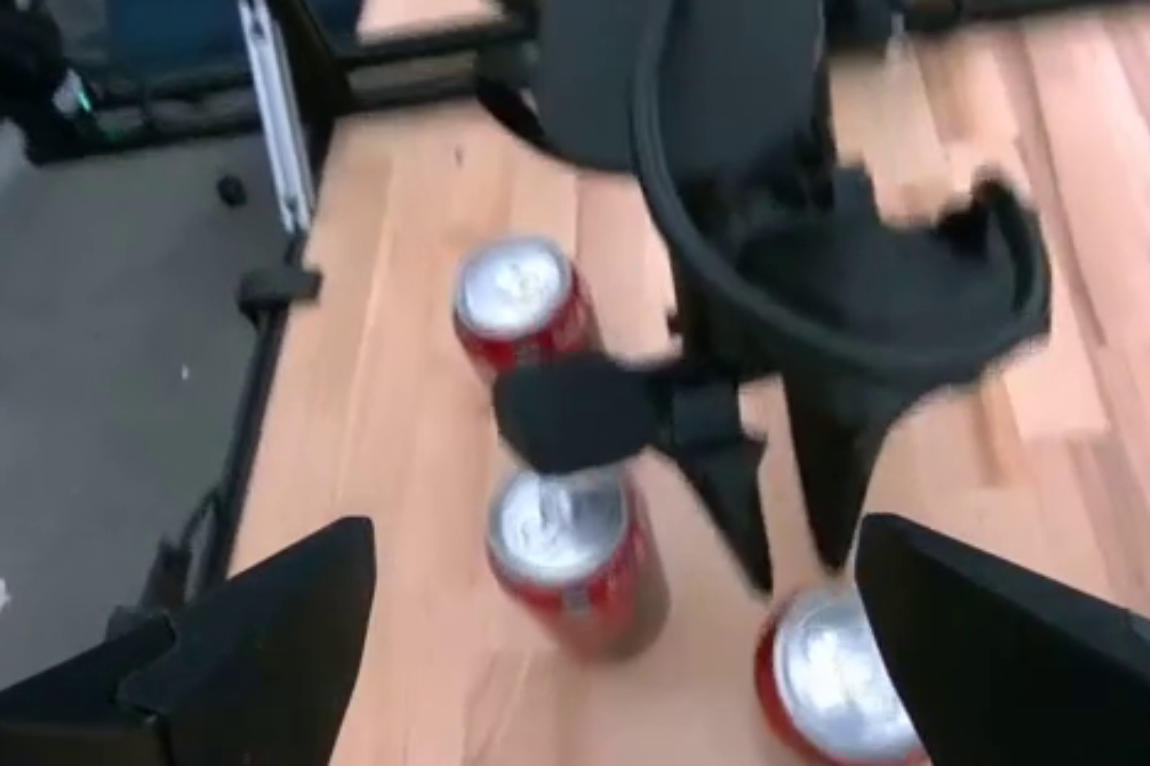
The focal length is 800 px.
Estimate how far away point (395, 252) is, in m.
0.549
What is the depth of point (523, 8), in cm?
54.9
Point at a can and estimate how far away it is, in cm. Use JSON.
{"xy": [833, 708], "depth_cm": 24.7}
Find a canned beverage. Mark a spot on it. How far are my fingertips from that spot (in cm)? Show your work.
Where the fingertips would meet: at (626, 543), depth ≈ 10.9 cm
Canned beverage: at (575, 560), depth ≈ 28.9 cm
Ahead = object depth - fingertip depth = 28.9 - 10.9 = 18.0 cm
Right of the fingertips ≈ -0.1 cm
Down from the fingertips ≈ 3.7 cm
Total distance = √(ahead² + right² + down²) = √(18.0² + (-0.1)² + 3.7²) = 18.4 cm
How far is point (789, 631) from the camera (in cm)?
26.1
